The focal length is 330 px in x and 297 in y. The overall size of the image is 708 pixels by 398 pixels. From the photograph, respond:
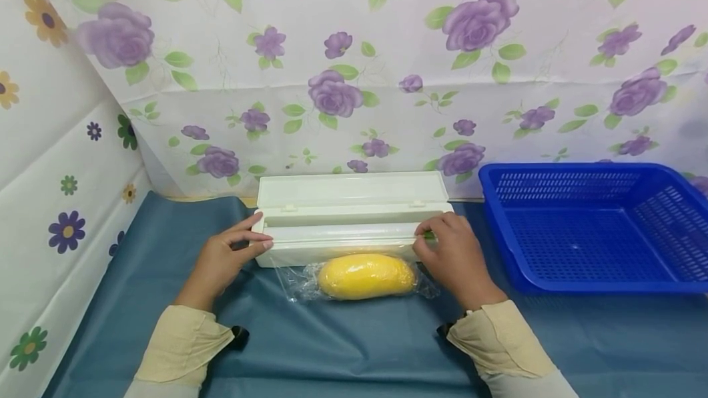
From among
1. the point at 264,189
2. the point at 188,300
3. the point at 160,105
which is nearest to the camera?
the point at 188,300

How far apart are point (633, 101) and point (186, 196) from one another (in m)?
0.791

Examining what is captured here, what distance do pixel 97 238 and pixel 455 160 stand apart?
607 mm

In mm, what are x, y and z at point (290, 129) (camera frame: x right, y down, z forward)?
(-106, -128, 537)

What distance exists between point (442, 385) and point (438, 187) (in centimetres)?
33.4

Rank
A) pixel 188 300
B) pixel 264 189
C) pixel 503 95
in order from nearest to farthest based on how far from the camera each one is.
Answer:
1. pixel 188 300
2. pixel 503 95
3. pixel 264 189

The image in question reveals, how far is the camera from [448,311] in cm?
53.5

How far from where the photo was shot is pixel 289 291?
505 mm

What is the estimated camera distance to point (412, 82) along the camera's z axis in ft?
1.572

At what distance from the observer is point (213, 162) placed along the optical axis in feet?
1.937

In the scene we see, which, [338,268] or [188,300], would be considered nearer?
[188,300]

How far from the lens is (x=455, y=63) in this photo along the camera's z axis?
18.30 inches

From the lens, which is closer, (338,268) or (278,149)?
(338,268)

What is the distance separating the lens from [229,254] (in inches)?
17.52

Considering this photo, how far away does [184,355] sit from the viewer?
1.233 ft

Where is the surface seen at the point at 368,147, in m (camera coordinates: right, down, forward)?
(0.026, -0.102, 0.582)

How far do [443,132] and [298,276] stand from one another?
14.18 inches

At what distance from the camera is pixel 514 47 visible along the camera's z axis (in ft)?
1.499

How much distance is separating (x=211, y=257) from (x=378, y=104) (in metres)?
0.351

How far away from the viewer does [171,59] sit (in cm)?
42.2

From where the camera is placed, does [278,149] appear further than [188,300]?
Yes

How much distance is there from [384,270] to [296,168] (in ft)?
0.866

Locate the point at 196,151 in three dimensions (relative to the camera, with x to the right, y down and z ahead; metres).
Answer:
(-0.277, -0.093, 0.560)
